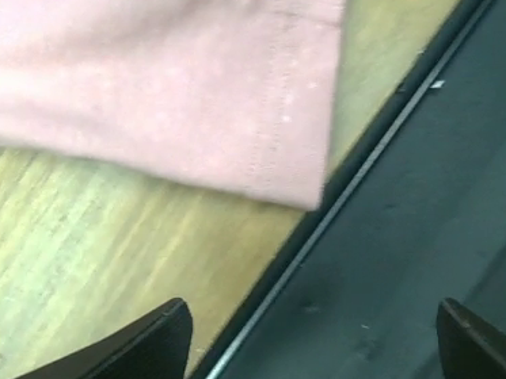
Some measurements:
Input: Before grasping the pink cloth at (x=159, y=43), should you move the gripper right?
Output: no
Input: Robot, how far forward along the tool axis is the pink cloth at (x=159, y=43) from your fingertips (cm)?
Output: 9.9
